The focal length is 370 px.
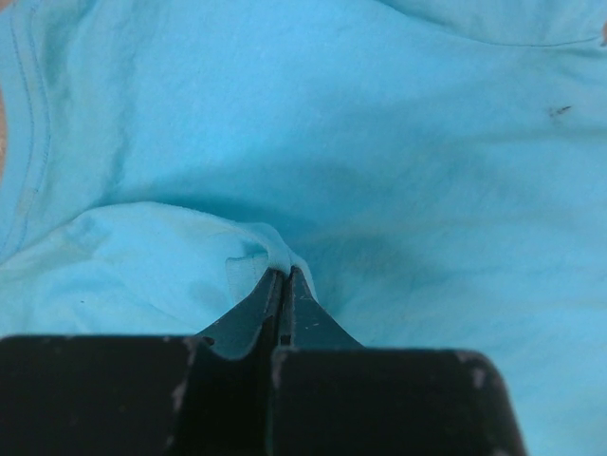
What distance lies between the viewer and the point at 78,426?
0.029 m

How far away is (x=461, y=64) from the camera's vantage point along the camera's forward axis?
18.9 centimetres

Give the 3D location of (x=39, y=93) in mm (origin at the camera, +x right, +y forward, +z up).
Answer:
(-130, 182, 68)

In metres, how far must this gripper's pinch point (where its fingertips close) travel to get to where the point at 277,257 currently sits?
0.011

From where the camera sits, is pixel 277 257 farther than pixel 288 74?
No

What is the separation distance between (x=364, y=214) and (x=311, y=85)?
0.075m

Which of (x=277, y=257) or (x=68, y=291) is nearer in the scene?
(x=277, y=257)

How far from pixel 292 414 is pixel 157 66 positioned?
0.644 ft

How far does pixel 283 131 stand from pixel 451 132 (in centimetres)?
9.1

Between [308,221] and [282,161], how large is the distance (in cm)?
3.7

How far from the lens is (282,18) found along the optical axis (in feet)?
0.589

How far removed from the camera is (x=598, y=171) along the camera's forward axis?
0.210 m

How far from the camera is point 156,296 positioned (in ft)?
0.668

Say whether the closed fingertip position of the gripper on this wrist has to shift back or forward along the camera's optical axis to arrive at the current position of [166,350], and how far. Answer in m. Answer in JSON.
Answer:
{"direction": "back", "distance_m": 0.116}

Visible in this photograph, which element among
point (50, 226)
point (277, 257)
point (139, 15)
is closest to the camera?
point (277, 257)

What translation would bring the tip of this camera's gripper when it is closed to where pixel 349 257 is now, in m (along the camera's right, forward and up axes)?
(0.034, 0.072, 0.001)

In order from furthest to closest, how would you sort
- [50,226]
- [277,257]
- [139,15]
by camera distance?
[50,226]
[139,15]
[277,257]

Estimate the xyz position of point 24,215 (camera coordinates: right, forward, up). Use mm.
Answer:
(-150, 199, 8)

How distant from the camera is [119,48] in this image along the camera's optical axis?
182mm

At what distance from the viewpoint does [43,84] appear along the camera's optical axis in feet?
0.592

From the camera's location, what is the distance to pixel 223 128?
19.5 centimetres

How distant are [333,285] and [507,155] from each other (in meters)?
0.124

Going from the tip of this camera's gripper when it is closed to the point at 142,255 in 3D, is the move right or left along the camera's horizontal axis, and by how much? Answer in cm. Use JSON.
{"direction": "left", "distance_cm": 8.0}

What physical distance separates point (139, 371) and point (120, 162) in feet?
0.633

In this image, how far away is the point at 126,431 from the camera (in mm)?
29

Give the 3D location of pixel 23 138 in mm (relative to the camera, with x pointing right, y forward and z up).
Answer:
(-147, 194, 49)
